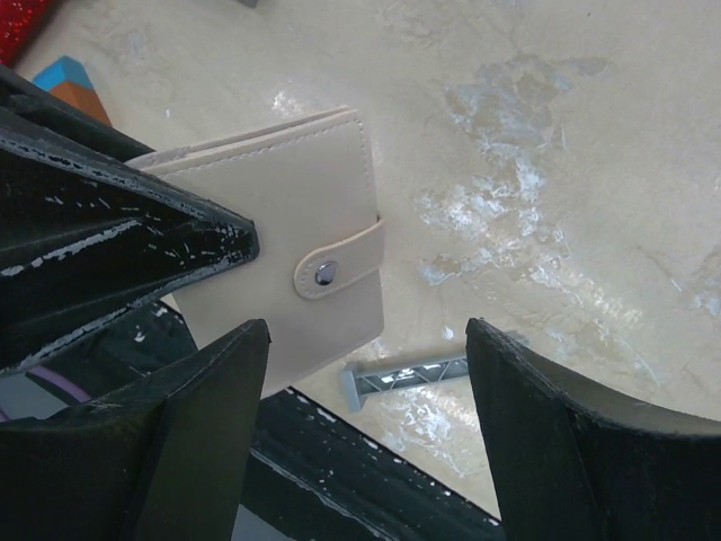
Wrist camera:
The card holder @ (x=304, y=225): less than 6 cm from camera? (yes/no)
No
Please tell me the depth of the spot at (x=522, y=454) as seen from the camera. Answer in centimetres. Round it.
10 cm
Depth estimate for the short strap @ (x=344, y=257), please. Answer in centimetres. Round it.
16 cm
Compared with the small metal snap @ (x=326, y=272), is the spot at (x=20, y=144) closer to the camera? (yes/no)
Yes
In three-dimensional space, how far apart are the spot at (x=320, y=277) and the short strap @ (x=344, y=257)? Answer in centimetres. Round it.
1 cm
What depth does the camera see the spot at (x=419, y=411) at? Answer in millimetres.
356 mm
